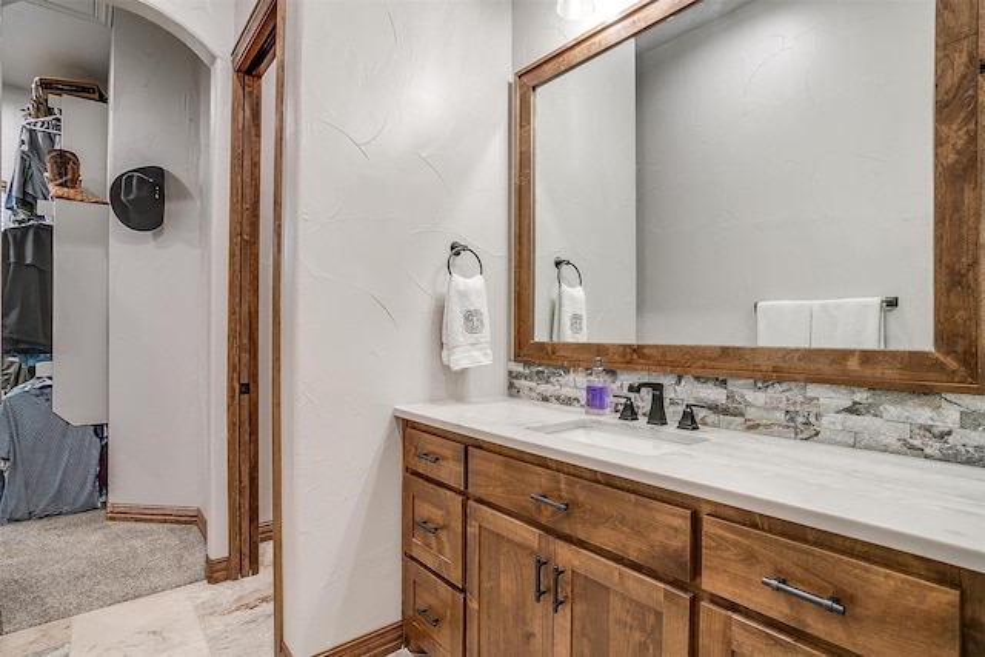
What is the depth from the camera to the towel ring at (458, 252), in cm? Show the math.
Edge pixels: (447, 263), (483, 263)
Physical size parallel to the image plane ≈ 13.8 cm
Apparent size = 483 - 447 = 36 px
Focal length ≈ 520 px
Depth = focal length · physical size / apparent size = 520 · 13.8 / 36 = 199.3 cm
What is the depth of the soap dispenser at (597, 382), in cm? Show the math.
Edge pixels: (597, 356), (597, 414)
Physical size parallel to the image plane ≈ 19.5 cm
Apparent size = 414 - 356 = 58 px
Depth = focal length · physical size / apparent size = 520 · 19.5 / 58 = 174.8 cm
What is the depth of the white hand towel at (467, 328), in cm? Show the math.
Edge pixels: (467, 276), (467, 369)
Physical size parallel to the image plane ≈ 33.9 cm
Apparent size = 369 - 276 = 93 px
Depth = focal length · physical size / apparent size = 520 · 33.9 / 93 = 189.5 cm
